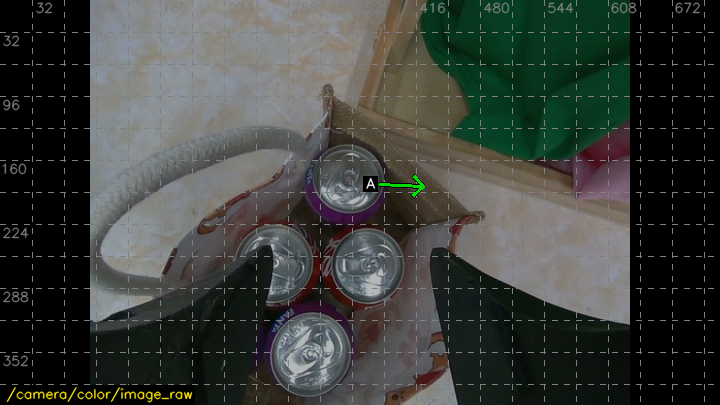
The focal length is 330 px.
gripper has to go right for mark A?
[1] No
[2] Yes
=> 2
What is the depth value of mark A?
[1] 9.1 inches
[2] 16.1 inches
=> 1
